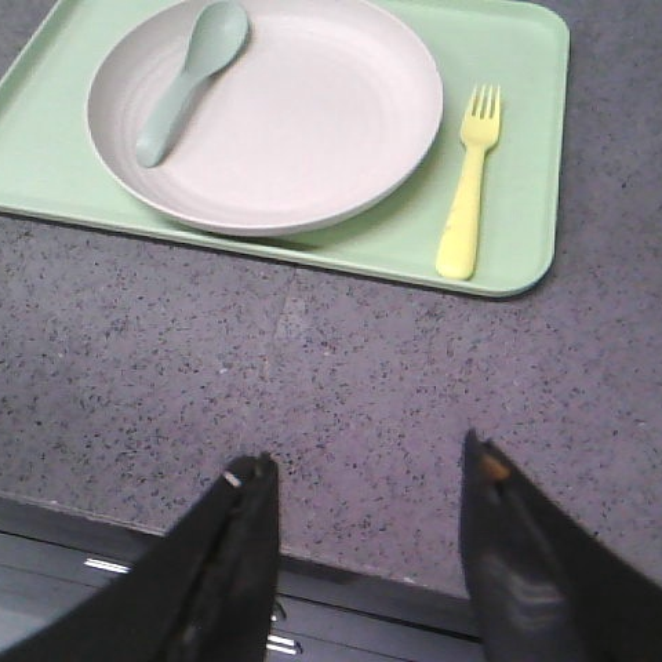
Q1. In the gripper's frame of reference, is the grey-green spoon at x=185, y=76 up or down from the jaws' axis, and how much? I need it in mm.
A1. Go 60 mm up.

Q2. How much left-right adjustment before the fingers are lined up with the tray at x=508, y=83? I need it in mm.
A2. Should be 103 mm right.

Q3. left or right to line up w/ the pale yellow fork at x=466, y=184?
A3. Right!

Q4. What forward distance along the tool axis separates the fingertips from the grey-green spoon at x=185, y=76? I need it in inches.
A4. About 15.7 in along the axis.

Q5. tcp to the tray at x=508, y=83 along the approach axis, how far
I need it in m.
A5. 0.407 m or so.

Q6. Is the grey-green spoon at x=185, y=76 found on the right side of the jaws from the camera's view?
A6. nope

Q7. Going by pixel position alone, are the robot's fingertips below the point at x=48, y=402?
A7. Yep.

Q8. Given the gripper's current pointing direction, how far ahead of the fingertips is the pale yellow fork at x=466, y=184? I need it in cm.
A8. That'd be 32.2 cm.

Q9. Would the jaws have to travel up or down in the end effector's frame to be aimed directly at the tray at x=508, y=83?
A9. Go up.

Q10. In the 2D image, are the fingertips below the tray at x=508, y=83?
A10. Yep.

